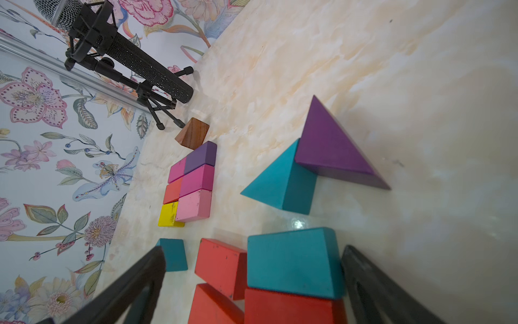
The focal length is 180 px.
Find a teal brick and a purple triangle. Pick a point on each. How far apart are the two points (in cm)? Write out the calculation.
Teal brick: pixel (294, 260), depth ≈ 10.4 cm
Purple triangle: pixel (328, 154), depth ≈ 9.3 cm
Difference across the image ≈ 5.9 cm
Depth difference = 10.4 − 9.3 = 1.1 cm
Straight-line distance = √(difference across the image² + depth difference²) = √(5.9² + 1.1²) = 6.0 cm
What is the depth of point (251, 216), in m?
0.160
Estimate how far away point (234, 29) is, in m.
0.336
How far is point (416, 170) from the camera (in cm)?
8.9
